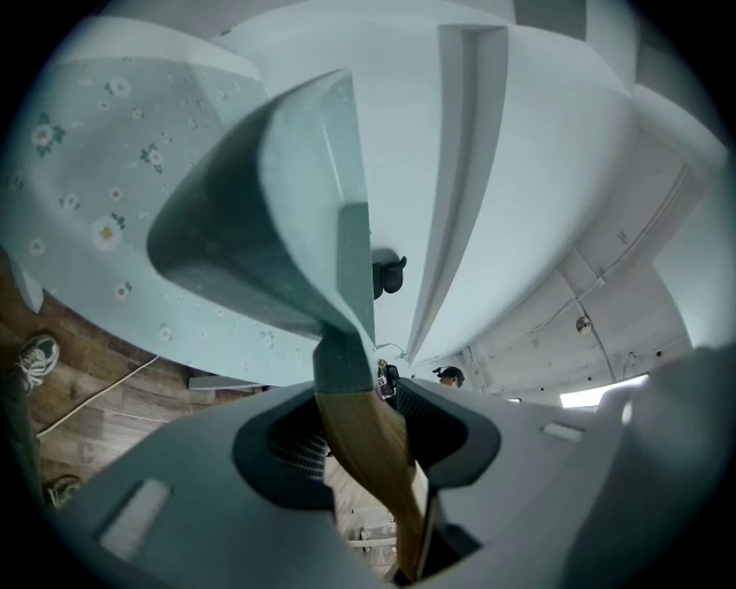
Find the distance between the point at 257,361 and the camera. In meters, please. The camera is 0.17 m from the point at 257,361.
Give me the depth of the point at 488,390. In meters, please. That's 3.25 m.
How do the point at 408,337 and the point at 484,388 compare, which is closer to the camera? The point at 408,337 is nearer the lens.
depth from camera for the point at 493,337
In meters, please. 2.86 m from the camera.
